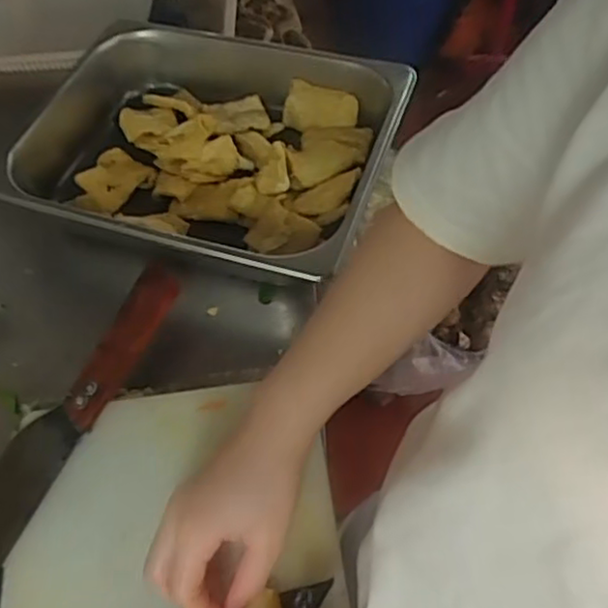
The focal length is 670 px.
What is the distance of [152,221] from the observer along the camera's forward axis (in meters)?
0.587

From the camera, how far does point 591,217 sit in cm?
21.4

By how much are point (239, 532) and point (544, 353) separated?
0.221 metres

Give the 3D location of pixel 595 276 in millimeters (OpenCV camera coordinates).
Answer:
(89, -8, 210)

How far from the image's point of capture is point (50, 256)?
1.960 feet

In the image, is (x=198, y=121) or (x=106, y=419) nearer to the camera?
(x=106, y=419)

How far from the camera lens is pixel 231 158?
631 millimetres

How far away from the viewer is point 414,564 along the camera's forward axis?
1.095ft

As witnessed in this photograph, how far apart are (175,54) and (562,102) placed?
20.52 inches

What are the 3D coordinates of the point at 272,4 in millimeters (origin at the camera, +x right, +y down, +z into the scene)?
(-41, -375, 839)

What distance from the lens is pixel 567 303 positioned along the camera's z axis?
0.708 ft

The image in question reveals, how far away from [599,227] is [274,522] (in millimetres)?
249

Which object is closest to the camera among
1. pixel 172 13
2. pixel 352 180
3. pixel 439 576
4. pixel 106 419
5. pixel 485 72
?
pixel 439 576

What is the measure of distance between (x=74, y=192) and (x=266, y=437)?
1.094ft

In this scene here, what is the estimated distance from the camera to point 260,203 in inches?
23.40

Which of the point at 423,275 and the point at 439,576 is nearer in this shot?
the point at 439,576

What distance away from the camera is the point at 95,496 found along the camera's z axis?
0.450m

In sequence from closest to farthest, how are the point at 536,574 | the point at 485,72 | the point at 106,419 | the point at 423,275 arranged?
the point at 536,574 < the point at 423,275 < the point at 106,419 < the point at 485,72

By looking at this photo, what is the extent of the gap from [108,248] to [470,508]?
424 mm

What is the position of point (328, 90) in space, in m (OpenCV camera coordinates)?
(0.022, -0.207, 0.652)

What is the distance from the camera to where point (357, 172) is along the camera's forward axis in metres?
0.582

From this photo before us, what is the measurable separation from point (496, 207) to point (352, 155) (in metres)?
0.302
